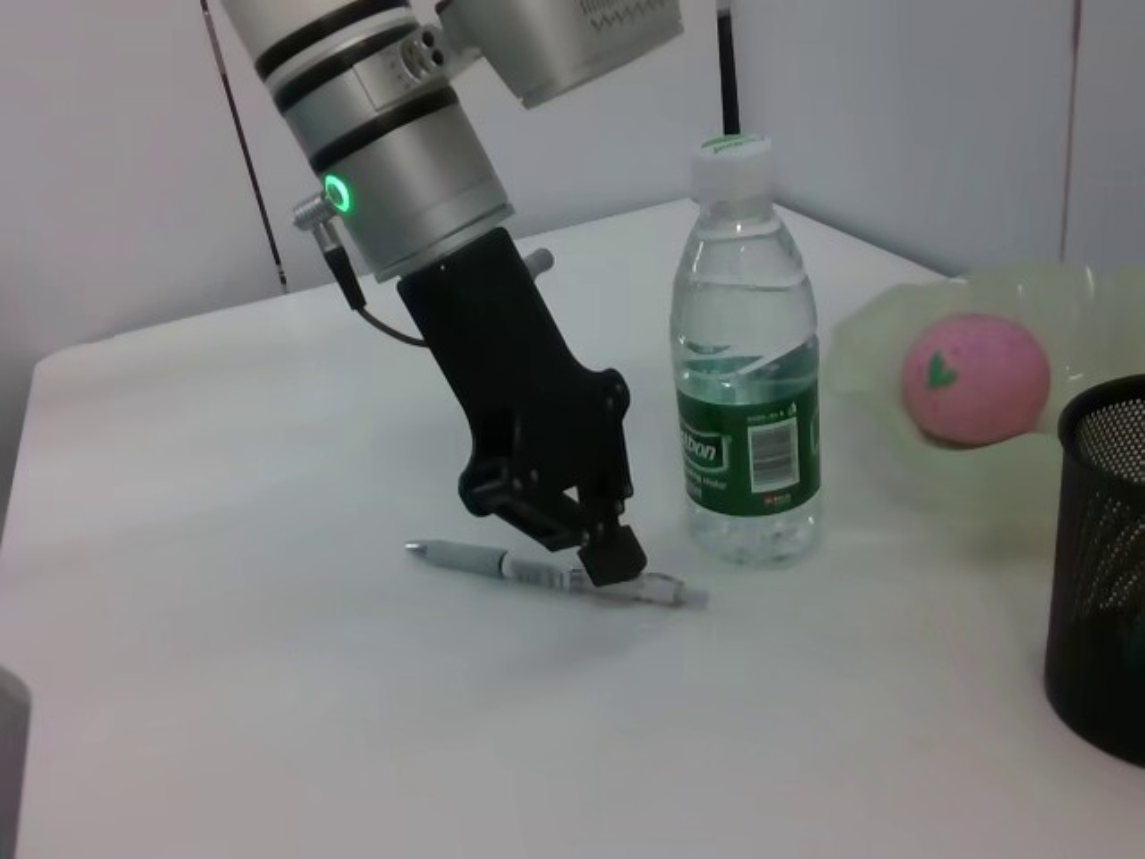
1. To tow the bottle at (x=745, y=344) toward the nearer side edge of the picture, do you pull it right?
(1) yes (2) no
1
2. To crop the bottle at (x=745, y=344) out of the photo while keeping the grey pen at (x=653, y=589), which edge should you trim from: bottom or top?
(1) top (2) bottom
1
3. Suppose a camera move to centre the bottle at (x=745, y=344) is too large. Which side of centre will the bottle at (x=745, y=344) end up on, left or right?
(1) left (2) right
1
